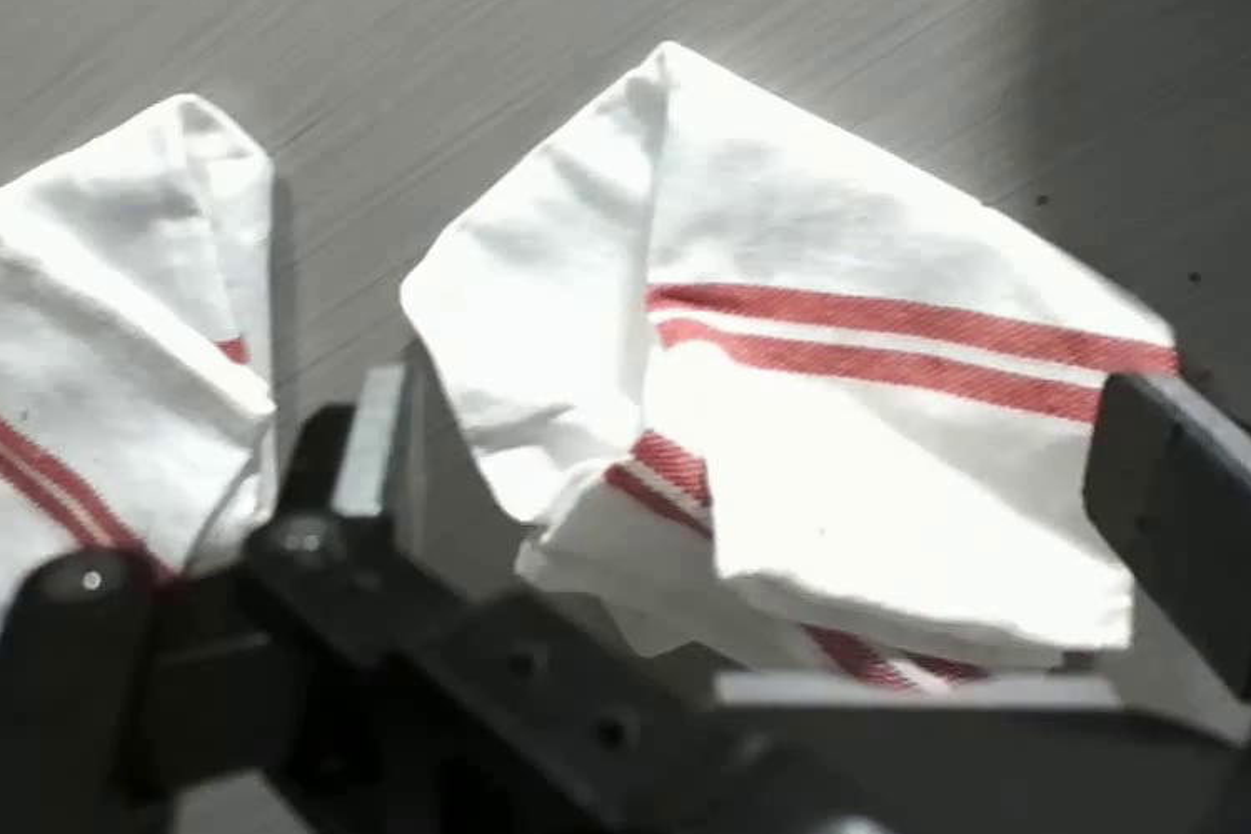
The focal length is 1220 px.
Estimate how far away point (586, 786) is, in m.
0.08
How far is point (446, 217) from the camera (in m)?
0.39
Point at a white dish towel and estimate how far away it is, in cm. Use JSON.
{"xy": [776, 357], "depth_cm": 34.9}
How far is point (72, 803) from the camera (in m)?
0.08
